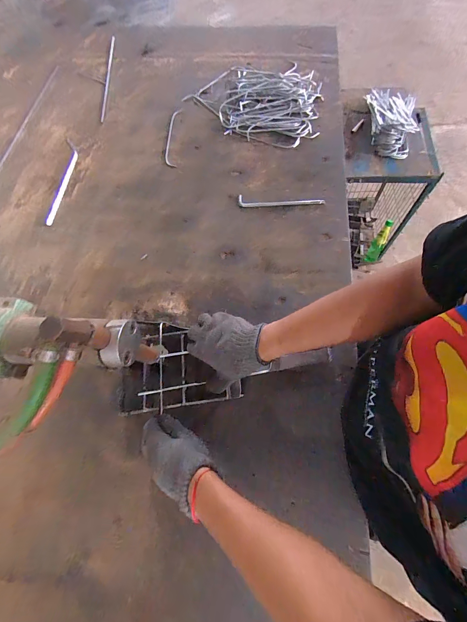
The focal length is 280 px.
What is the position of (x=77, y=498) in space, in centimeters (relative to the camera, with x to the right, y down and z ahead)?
(-26.0, 31.4, 53.9)

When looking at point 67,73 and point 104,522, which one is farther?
point 67,73

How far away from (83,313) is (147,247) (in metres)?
0.196

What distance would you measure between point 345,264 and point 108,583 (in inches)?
27.24

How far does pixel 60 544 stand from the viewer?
0.530m

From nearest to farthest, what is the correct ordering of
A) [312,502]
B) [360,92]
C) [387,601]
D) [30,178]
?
[387,601]
[312,502]
[30,178]
[360,92]

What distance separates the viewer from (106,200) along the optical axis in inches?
27.63

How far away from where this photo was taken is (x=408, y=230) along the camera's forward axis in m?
1.779

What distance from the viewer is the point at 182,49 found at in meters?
0.905

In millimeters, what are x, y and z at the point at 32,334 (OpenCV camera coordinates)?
(-259, 26, 401)

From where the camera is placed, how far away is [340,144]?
2.393ft

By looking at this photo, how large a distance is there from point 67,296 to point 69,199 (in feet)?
0.822

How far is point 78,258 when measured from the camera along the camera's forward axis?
0.681 meters

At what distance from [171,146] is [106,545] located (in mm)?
853

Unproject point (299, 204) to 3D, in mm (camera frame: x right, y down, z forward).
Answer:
(163, -262, 652)

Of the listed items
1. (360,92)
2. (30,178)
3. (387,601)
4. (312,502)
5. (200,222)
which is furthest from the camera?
(360,92)

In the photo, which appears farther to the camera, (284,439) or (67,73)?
(67,73)

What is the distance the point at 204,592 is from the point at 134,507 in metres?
0.166

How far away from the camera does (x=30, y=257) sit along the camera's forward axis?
0.698m

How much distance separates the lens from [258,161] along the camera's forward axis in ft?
2.323

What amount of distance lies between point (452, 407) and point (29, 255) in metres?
0.833

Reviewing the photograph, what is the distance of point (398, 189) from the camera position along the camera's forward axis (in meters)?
1.173

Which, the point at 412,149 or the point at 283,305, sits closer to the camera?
the point at 283,305
